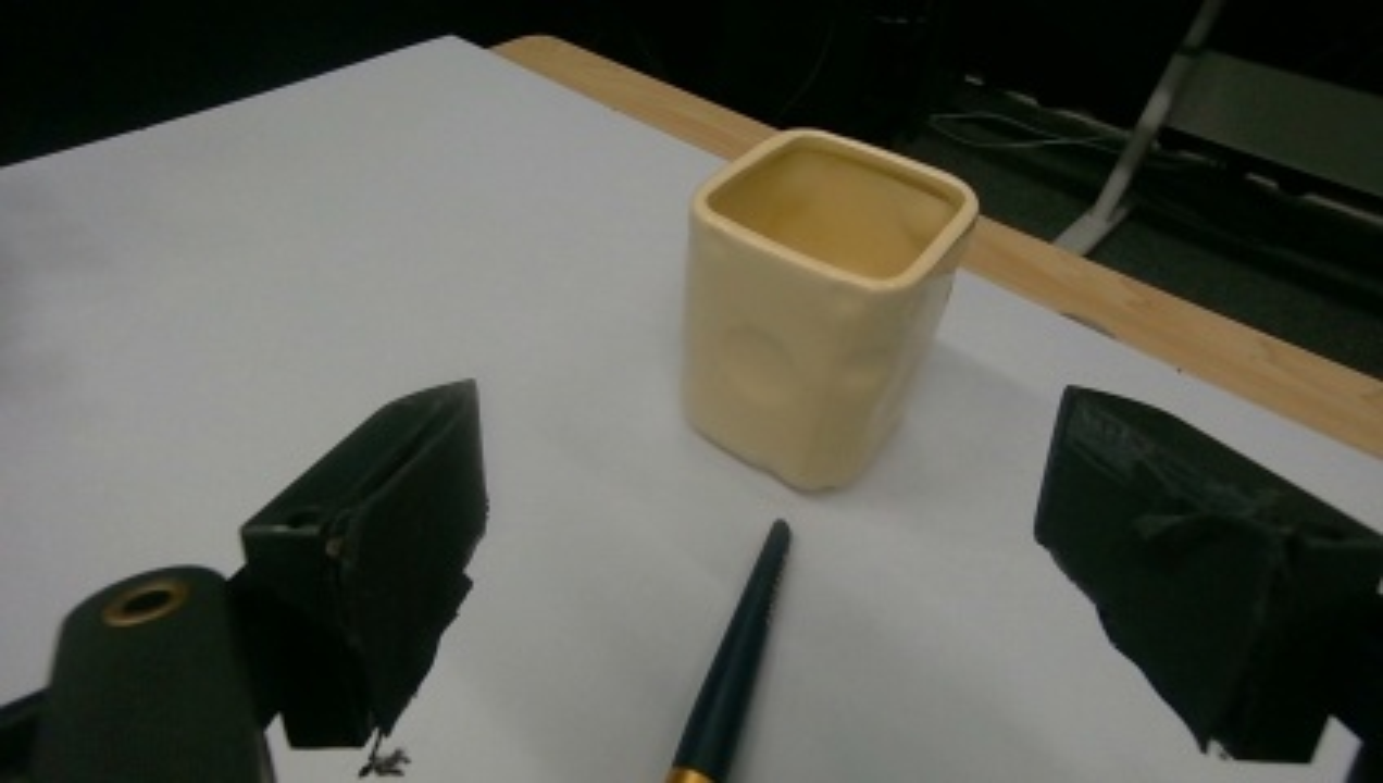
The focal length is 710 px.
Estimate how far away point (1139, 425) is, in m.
0.078
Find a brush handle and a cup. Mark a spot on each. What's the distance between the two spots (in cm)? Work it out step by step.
Brush handle: pixel (735, 650), depth ~ 23.4 cm
Cup: pixel (826, 308), depth ~ 21.7 cm
Difference across the image ~ 11.4 cm
Depth difference = 23.4 - 21.7 = 1.7 cm
Straight-line distance = sqrt(difference across the image**2 + depth difference**2) = sqrt(11.4**2 + 1.7**2) = 11.5 cm
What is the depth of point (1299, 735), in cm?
6.6
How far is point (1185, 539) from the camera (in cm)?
7.0
